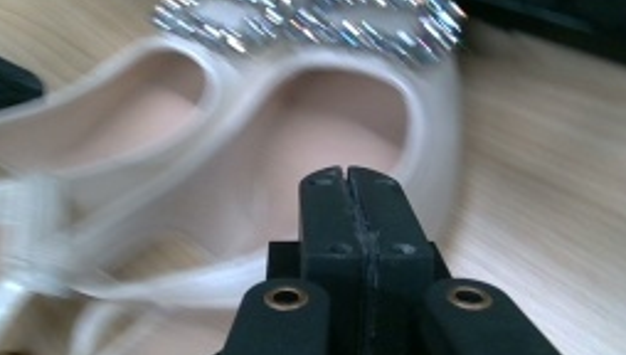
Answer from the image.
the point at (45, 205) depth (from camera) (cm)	15.2
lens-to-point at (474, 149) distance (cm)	19.7
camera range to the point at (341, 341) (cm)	8.0
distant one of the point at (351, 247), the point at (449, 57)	point at (449, 57)
